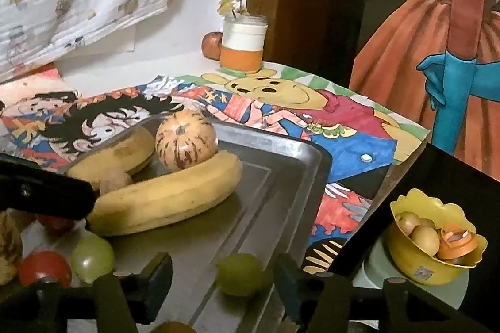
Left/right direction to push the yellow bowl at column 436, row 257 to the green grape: left.
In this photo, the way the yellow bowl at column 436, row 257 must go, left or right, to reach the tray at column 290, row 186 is left.
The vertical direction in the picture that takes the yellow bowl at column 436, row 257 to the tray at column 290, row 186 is up.
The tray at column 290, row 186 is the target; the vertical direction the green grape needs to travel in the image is up.
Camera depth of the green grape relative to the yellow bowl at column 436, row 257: closer.
